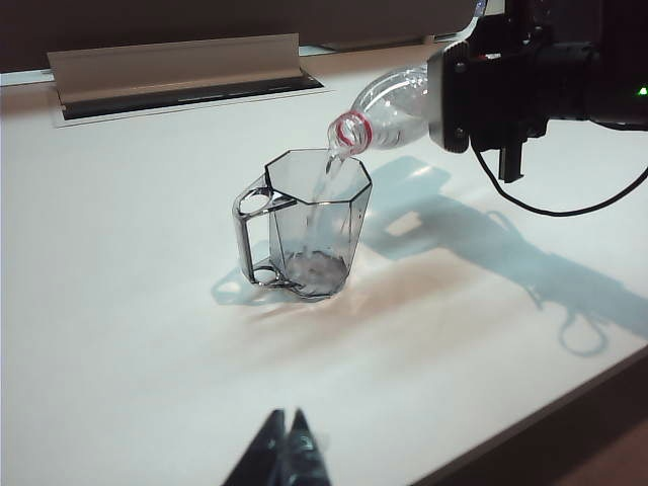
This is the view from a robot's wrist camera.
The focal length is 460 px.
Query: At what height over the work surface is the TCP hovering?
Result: The drop is 19.6 centimeters.
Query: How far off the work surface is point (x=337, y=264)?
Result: Its height is 3.6 centimeters.
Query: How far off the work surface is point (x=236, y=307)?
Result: Its height is 0.0 centimeters.
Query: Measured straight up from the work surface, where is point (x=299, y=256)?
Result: It's 4.8 centimeters up.
